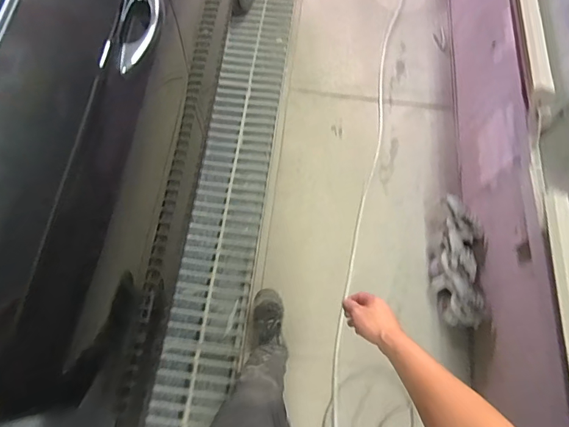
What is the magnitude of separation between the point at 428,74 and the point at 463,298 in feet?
3.429

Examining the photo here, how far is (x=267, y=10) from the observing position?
1.959m

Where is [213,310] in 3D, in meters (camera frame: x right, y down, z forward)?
(-0.259, 0.349, 1.458)

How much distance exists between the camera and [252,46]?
1.880 metres

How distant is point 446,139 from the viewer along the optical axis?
1663mm

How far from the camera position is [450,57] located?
1925mm

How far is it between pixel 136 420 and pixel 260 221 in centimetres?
81.1

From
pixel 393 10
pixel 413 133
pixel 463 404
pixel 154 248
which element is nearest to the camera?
pixel 463 404

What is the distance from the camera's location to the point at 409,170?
5.454 ft

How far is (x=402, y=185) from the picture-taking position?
1.642 meters

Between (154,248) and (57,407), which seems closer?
(57,407)

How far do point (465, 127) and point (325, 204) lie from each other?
2.123 ft

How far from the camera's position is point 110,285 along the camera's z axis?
2.564 feet

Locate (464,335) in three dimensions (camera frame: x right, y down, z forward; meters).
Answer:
(0.623, 0.422, 1.427)

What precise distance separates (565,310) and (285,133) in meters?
1.172

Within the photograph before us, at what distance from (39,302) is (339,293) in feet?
3.263

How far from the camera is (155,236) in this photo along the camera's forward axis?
4.216ft

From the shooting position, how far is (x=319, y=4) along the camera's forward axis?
197.9 cm

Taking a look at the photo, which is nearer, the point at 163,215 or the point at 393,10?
the point at 163,215

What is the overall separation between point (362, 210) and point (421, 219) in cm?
23.1

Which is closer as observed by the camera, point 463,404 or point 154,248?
point 463,404

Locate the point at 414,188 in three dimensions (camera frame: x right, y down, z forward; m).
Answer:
(0.515, -0.101, 1.629)

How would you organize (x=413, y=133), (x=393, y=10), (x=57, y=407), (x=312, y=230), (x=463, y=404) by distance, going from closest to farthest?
(x=463, y=404), (x=57, y=407), (x=312, y=230), (x=413, y=133), (x=393, y=10)
